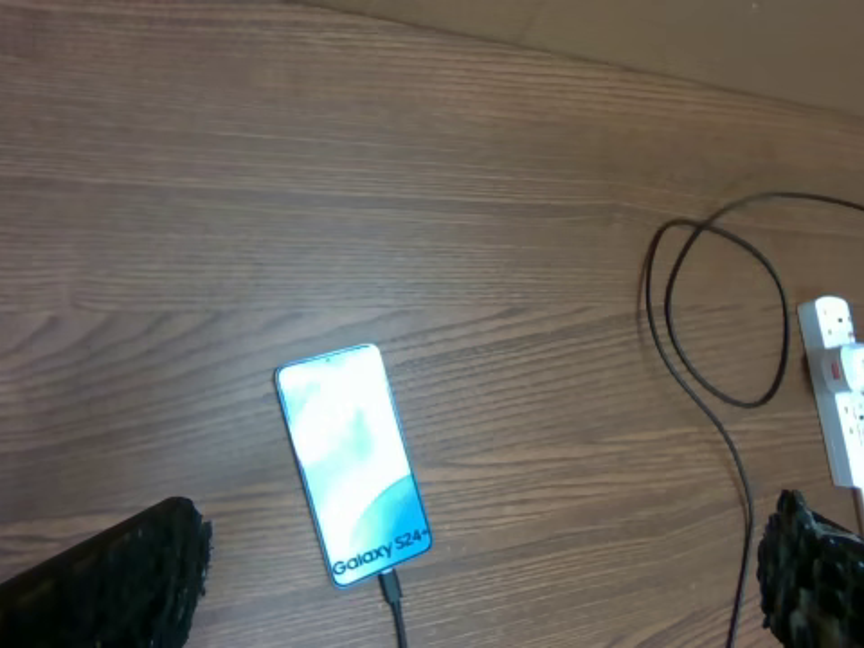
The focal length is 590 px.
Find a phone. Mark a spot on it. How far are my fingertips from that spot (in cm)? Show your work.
Where the fingertips would meet: at (489, 532), depth ≈ 9.5 cm
Phone: at (368, 506), depth ≈ 41.3 cm
Forward = object depth - fingertip depth = 41.3 - 9.5 = 31.8 cm
Right of the fingertips ≈ -8.9 cm
Down from the fingertips ≈ 9.5 cm
Distance = sqrt(forward^2 + right^2 + down^2) = sqrt(31.8^2 + (-8.9)^2 + 9.5^2) = 34.4 cm
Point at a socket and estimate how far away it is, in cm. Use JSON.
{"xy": [846, 371], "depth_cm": 59.9}
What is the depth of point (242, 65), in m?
0.441
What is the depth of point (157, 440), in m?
0.373
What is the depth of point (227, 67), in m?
0.436
